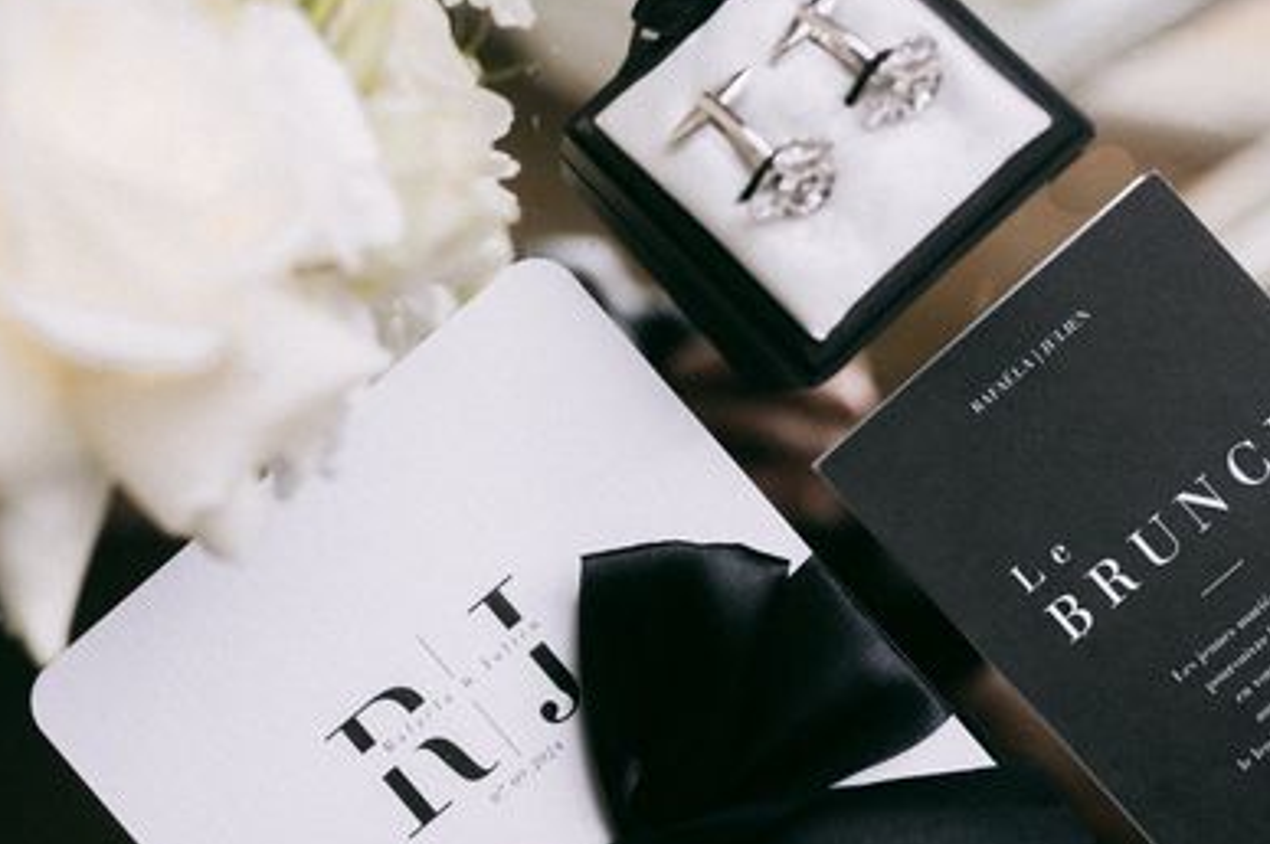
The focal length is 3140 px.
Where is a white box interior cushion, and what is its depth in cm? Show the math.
Pixel: (816, 106)
Endpoints: (630, 86), (999, 165)
Apparent span = √((999 − 630)² + (165 − 86)²) = 377 px
True span ≈ 6.9 cm
Distance = focal length × true span / apparent span = 3140 × 6.9 / 377 = 57.5 cm
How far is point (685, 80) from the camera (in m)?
0.572
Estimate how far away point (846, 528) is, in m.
0.601
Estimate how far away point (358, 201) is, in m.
0.382
